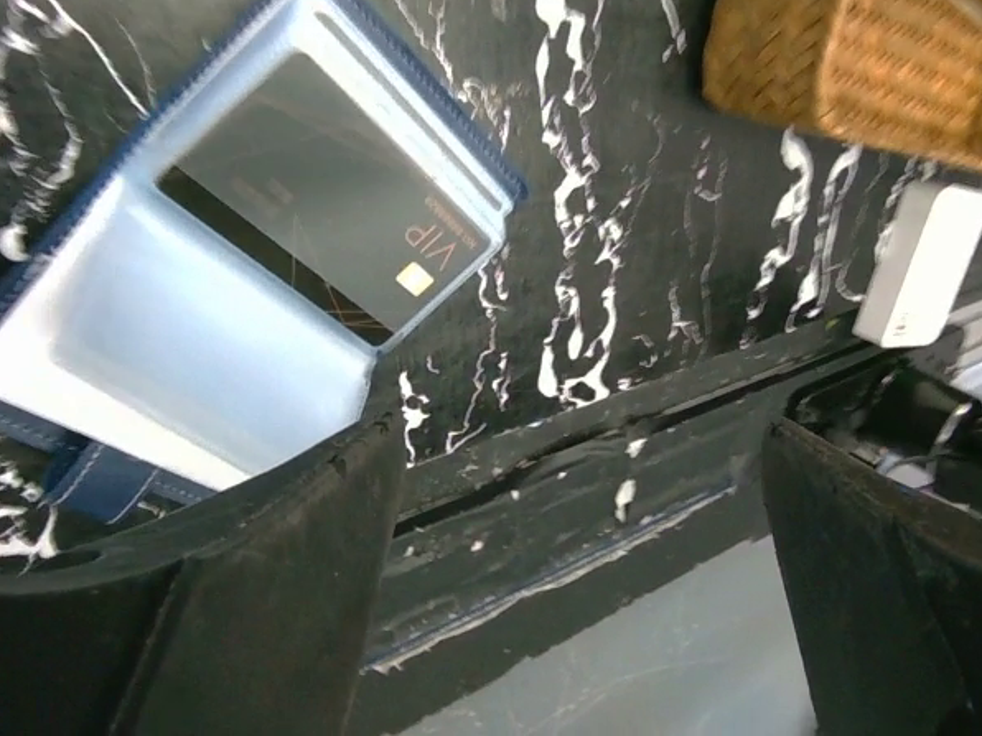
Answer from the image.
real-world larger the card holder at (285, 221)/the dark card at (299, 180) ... the card holder
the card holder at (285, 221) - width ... 10.4 cm
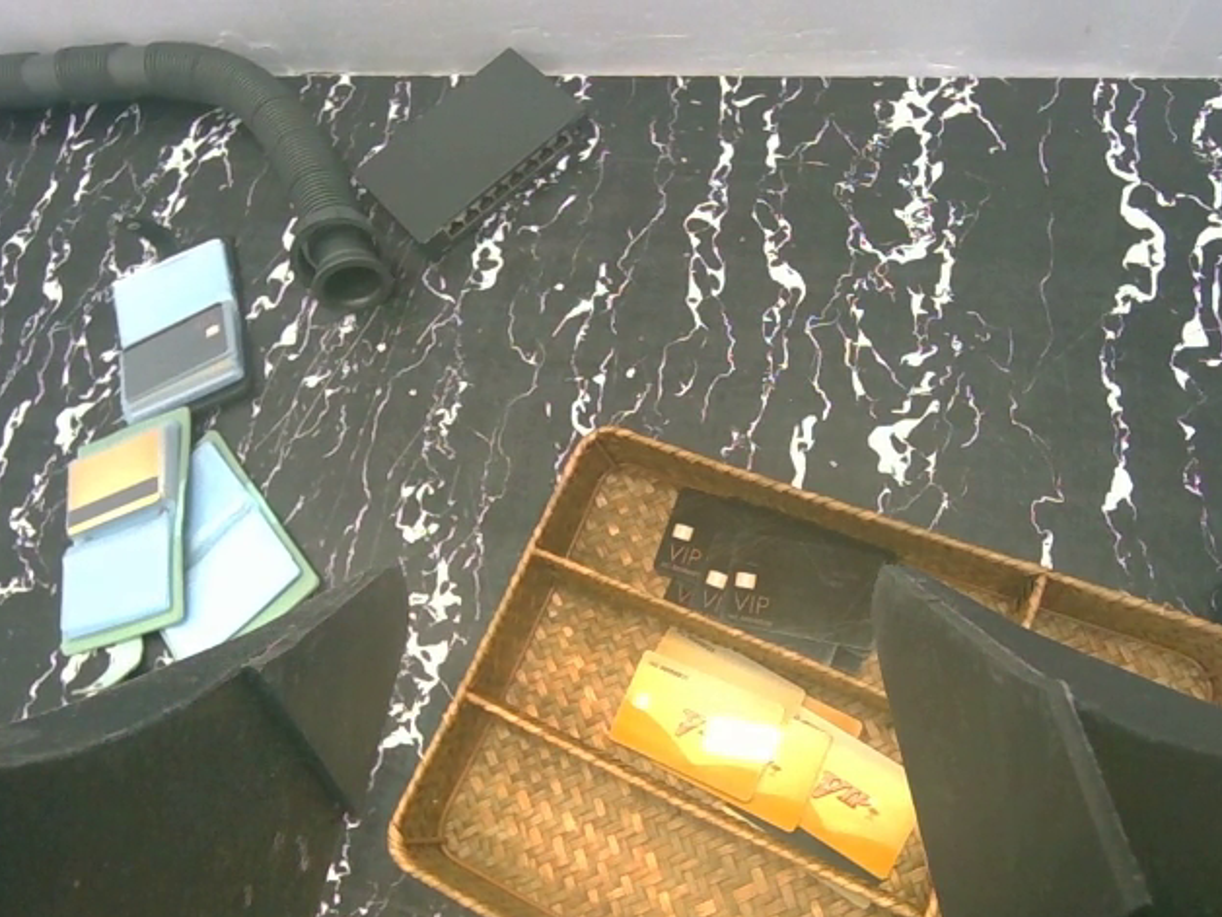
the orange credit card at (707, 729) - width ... 5.3 cm
